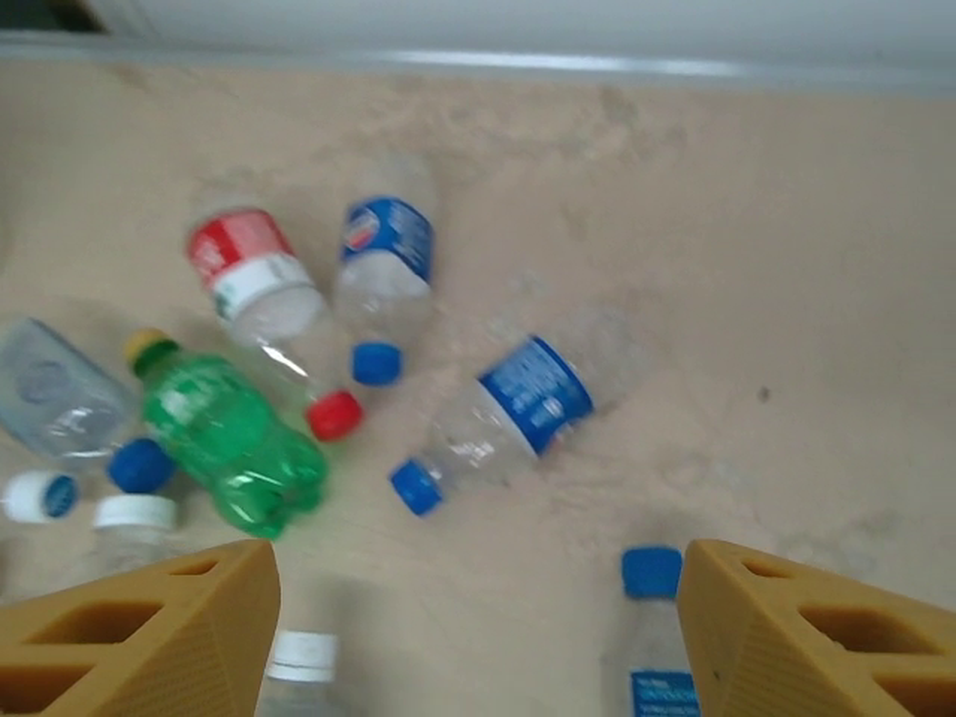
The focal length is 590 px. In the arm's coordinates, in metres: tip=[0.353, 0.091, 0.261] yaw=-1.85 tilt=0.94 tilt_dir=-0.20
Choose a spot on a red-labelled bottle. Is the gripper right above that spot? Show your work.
Red-labelled bottle: pixel (254, 277)
Going straight down, the gripper lands at: (530, 627)
Offset right in the image ≈ -0.155 m
Offset up in the image ≈ 0.188 m
Image right, in the arm's axes = (cos(yaw), sin(yaw)) = (cos(-1.85), sin(-1.85)) = (-0.276, -0.961)
Image up, in the arm's axes = (-sin(yaw), cos(yaw)) = (0.961, -0.276)
Move = offset right · image right + offset up · image up = -0.155 · (-0.276, -0.961) + 0.188 · (0.961, -0.276) = (0.223, 0.097) m
Target = tip + move = (0.353, 0.091) + (0.223, 0.097) = (0.576, 0.188) m
Length of the move = √(0.223² + 0.097²) = 0.243 m
Lined up (within 0.02 m)? 0.243 ≥ 0.02, so no
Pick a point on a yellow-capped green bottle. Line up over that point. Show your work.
Yellow-capped green bottle: pixel (232, 441)
Going straight down, the gripper lands at: (530, 627)
Offset right in the image ≈ -0.157 m
Offset up in the image ≈ 0.090 m
Image right, in the arm's axes = (cos(yaw), sin(yaw)) = (cos(-1.85), sin(-1.85)) = (-0.276, -0.961)
Image up, in the arm's axes = (-sin(yaw), cos(yaw)) = (0.961, -0.276)
Move = offset right · image right + offset up · image up = -0.157 · (-0.276, -0.961) + 0.090 · (0.961, -0.276) = (0.130, 0.126) m
Target = tip + move = (0.353, 0.091) + (0.130, 0.126) = (0.483, 0.217) m
Length of the move = √(0.130² + 0.126²) = 0.181 m
Lined up before moving (within 0.02 m)? 0.181 ≥ 0.02, so no
